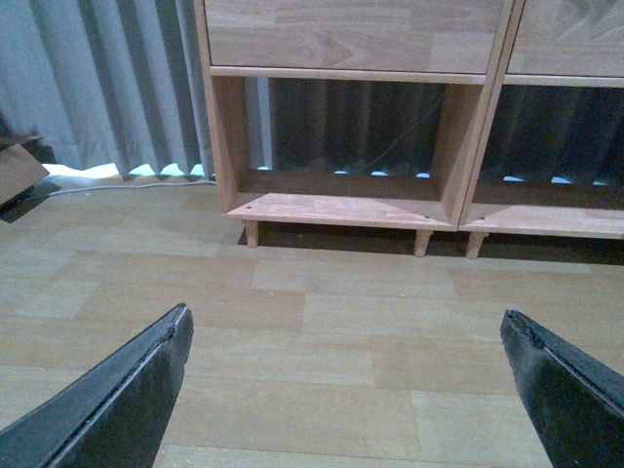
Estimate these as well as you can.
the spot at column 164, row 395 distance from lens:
0.086 m
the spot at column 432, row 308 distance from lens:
0.874 m
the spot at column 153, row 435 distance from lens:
0.083 m
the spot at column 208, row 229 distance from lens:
1.127 m
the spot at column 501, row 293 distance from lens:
0.920 m
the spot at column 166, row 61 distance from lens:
1.113 m
